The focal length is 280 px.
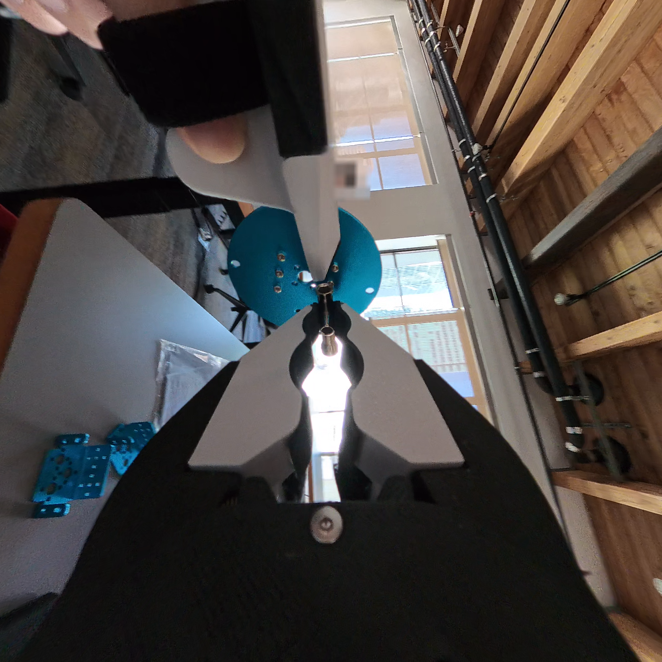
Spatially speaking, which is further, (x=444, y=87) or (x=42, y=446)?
(x=444, y=87)

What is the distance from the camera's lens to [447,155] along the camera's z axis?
15.478ft

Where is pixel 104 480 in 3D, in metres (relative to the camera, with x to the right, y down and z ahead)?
(-0.198, 0.130, 0.242)

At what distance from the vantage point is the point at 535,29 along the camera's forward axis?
292.4 centimetres

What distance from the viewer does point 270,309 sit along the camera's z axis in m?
0.158

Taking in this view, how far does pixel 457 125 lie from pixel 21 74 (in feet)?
15.698

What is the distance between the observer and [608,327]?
2.587 m

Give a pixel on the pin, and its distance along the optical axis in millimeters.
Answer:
[329, 344], 138 millimeters

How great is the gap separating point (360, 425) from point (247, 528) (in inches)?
1.34

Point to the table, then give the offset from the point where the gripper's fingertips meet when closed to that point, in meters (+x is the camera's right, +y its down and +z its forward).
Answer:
(89, 315), offset (-0.232, -0.002, 0.115)

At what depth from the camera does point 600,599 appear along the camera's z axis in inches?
108.00

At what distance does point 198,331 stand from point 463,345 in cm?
405.7

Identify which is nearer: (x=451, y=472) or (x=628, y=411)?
(x=451, y=472)

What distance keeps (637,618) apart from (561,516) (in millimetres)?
1050

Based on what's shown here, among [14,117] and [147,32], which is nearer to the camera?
[147,32]

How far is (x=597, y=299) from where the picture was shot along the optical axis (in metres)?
2.672

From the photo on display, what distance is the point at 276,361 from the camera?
0.095 metres

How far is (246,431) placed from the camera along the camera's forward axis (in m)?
0.071

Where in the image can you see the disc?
(265,258)

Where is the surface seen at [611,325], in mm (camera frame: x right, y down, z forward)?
(2578, -49, 2552)
